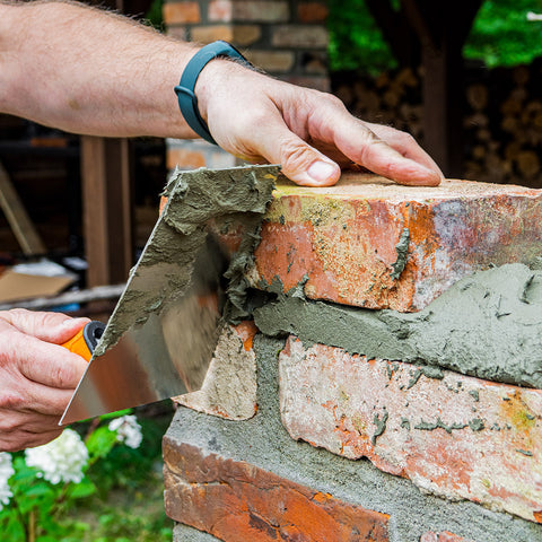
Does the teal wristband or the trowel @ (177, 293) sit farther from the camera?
Looks like the teal wristband.

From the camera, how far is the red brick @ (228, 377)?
Approximately 66.6 centimetres.

